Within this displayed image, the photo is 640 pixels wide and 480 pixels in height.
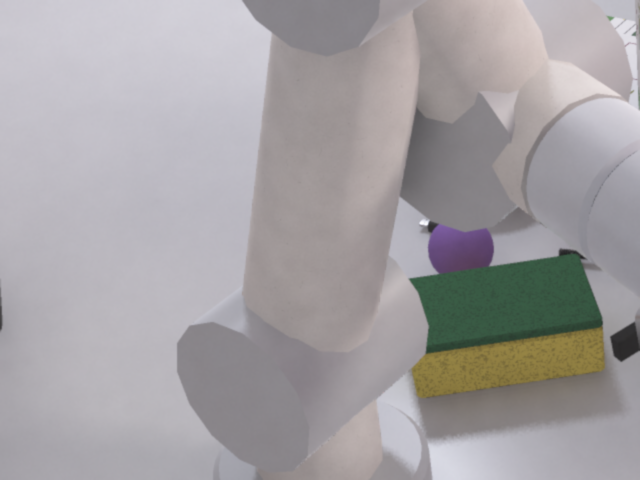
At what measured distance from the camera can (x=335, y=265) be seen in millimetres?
900

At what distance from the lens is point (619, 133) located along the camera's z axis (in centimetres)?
82.7

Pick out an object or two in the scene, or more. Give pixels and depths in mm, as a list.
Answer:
- sponge (508, 326): 1104 mm

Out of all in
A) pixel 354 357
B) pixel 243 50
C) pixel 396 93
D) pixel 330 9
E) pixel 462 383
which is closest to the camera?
pixel 330 9

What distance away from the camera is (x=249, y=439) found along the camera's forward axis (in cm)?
97.5

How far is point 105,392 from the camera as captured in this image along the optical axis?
3.816ft

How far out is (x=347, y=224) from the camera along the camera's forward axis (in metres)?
0.882

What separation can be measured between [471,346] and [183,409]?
181mm

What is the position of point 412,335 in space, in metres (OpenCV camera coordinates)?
(0.049, 0.050, 0.985)

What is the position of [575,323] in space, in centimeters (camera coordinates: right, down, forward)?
(15.0, 4.9, 109.9)

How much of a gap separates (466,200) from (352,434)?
0.159 metres

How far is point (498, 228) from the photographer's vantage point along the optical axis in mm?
1265

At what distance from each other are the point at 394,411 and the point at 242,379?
0.135 m

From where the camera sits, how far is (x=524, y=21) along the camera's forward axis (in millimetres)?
862

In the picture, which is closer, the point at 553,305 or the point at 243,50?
the point at 553,305

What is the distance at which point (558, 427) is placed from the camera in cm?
108.2

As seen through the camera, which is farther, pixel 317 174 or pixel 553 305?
pixel 553 305

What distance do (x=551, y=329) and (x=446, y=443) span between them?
92 millimetres
